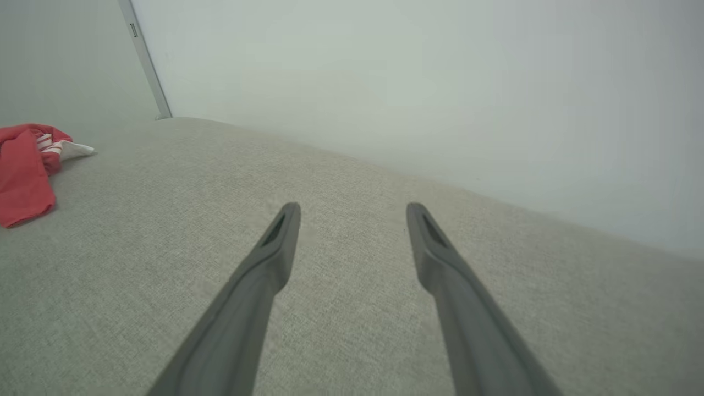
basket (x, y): No basket visible.
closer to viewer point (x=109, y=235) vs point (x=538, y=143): Point (x=109, y=235).
